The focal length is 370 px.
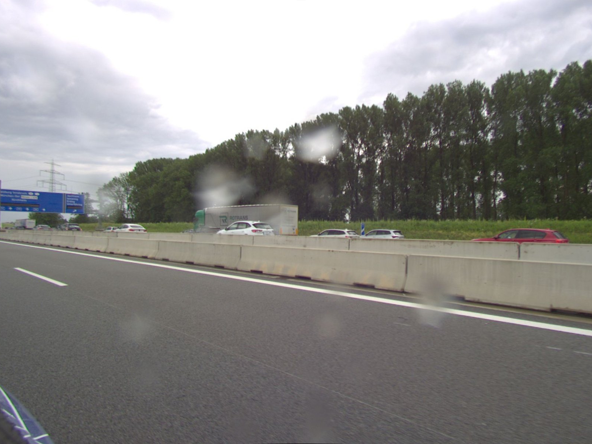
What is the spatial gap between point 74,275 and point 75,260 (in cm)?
628

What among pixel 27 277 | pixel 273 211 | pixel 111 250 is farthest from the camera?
pixel 273 211

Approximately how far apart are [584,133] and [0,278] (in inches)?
3825

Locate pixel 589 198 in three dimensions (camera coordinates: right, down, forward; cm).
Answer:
(6205, -475, 7689)

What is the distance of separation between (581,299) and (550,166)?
8720 centimetres

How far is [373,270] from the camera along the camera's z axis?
8.66 metres

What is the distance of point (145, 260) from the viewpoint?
53.4 feet

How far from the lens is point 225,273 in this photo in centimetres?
1141

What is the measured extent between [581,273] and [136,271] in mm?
11824

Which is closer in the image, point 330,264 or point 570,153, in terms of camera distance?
point 330,264

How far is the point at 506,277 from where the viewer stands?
22.0 feet

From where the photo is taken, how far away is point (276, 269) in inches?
429

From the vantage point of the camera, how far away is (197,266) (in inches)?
538

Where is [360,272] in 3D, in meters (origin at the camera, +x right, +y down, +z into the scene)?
(1.56, 1.20, 8.90)

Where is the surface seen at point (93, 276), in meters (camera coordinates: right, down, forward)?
(-5.95, 1.56, 10.99)

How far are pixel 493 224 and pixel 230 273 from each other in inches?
1623

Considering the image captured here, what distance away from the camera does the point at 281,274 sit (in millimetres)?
10598

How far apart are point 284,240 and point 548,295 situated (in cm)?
1205

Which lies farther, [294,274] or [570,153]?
[570,153]

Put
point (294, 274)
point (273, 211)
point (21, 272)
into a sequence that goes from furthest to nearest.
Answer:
point (273, 211), point (21, 272), point (294, 274)

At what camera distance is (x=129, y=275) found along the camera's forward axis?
11.4 meters

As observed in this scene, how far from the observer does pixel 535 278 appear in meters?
6.37

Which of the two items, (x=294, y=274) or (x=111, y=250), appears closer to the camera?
(x=294, y=274)
